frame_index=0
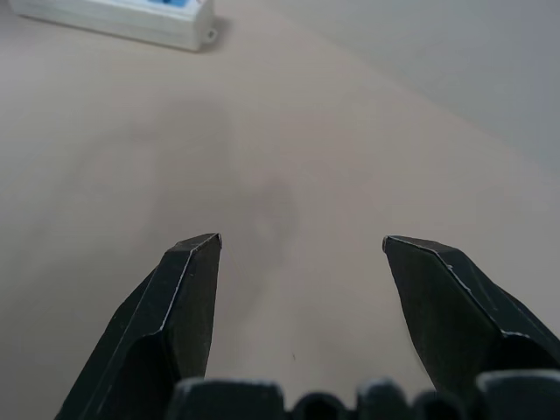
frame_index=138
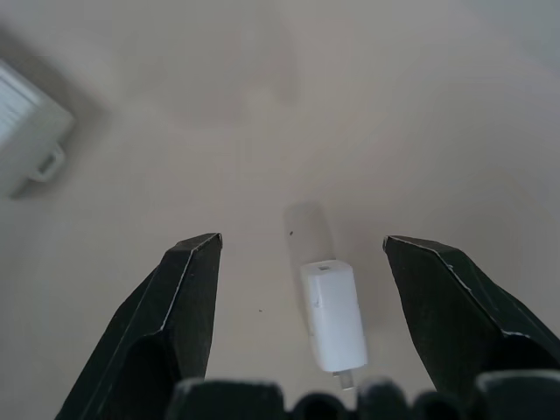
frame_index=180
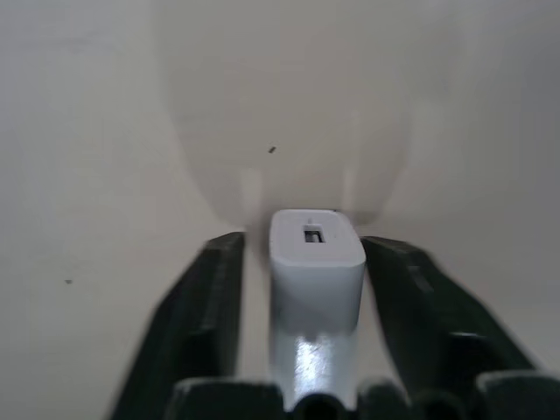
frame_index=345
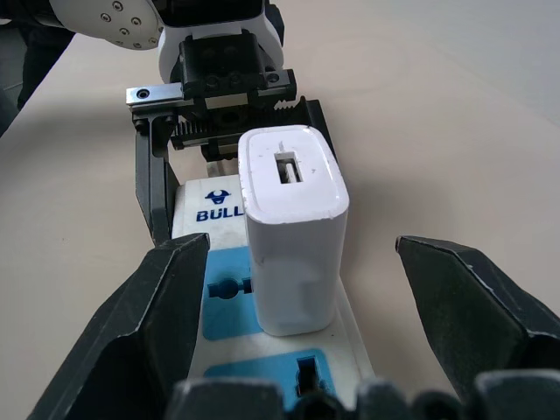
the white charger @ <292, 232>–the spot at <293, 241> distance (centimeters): 0.3
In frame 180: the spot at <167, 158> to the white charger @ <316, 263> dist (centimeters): 5.8
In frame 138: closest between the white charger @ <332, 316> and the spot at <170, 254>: spot at <170, 254>
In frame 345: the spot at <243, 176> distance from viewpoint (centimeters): 9.2
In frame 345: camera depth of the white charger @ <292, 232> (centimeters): 8.3
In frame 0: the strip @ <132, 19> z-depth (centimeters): 30.0
